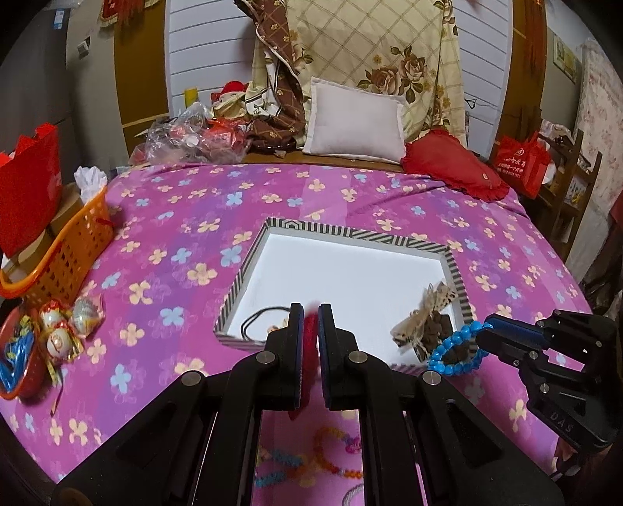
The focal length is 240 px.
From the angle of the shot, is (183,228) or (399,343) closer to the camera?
(399,343)

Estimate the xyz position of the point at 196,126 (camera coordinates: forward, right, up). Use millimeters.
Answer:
(755, -430, 491)

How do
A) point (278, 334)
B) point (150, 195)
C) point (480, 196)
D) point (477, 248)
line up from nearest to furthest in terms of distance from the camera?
point (278, 334)
point (477, 248)
point (150, 195)
point (480, 196)

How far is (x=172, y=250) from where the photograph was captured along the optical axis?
39.0 centimetres

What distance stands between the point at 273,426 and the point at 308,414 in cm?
4.0

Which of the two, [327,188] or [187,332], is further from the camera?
[327,188]

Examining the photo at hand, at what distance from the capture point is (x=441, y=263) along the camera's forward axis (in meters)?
0.389

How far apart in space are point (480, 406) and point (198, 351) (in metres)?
0.374

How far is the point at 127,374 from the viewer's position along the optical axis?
217 mm

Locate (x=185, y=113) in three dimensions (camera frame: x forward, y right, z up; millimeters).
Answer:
(743, -488, 561)

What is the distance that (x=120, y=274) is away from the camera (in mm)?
333

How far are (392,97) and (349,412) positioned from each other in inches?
44.56

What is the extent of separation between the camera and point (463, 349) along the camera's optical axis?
15.2cm

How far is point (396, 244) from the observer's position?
0.396 m

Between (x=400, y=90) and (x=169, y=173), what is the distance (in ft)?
3.254

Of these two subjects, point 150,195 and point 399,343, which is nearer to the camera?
point 399,343

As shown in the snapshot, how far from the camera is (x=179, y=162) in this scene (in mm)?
668

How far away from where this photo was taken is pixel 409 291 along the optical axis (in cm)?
34.7

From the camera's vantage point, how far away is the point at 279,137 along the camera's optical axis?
2.552 ft

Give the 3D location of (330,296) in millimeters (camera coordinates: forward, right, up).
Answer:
(337, 31, -59)

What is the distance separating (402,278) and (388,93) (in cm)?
92.8

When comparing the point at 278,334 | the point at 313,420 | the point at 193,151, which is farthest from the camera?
the point at 193,151

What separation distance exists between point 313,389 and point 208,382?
20.7 centimetres
